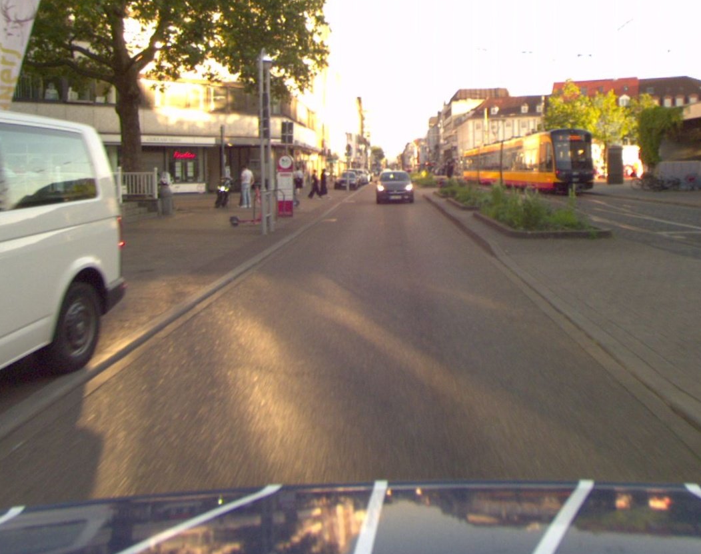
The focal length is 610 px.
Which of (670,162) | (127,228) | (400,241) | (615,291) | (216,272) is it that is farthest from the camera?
(670,162)

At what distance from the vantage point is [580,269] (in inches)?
358

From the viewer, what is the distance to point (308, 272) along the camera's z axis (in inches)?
397

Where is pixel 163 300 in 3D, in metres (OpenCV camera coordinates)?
(-2.37, 0.25, 8.09)

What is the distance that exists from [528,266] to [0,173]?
768 cm

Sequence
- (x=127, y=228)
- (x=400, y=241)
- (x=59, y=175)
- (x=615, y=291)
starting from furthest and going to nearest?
(x=127, y=228)
(x=400, y=241)
(x=615, y=291)
(x=59, y=175)

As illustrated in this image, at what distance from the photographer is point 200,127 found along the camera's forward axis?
35.2 m

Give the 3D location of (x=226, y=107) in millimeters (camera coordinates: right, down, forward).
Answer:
(-8450, -11662, 40884)

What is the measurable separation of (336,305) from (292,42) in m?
15.1

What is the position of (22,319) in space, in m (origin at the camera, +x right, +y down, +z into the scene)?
(-2.13, 0.25, 4.18)

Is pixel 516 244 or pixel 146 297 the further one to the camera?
pixel 516 244

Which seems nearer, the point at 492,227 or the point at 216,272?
the point at 216,272

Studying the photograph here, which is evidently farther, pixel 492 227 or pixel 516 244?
pixel 492 227

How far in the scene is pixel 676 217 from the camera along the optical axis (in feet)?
53.0

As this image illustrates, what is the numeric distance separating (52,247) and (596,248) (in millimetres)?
9169

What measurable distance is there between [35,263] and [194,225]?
13.9 meters

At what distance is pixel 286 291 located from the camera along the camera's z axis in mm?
8616

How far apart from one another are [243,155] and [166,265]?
36911mm

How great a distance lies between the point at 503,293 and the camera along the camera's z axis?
7.93m

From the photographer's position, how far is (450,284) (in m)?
8.66

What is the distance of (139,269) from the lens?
10465mm

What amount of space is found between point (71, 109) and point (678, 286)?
30.6m

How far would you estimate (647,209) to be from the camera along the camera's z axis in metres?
19.5
